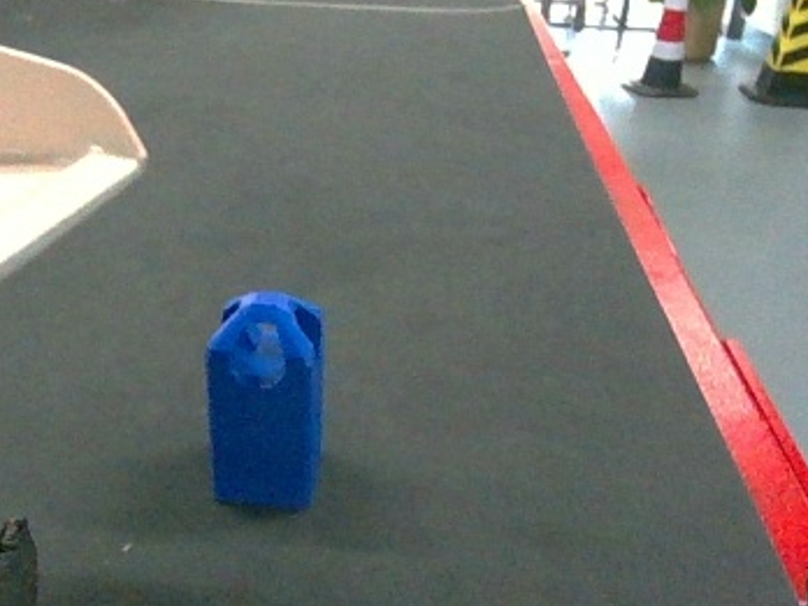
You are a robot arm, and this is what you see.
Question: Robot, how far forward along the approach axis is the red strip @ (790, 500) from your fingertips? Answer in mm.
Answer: 265 mm.

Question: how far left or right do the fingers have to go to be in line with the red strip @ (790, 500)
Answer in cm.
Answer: 20.5 cm right.

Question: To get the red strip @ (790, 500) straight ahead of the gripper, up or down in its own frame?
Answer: Down.

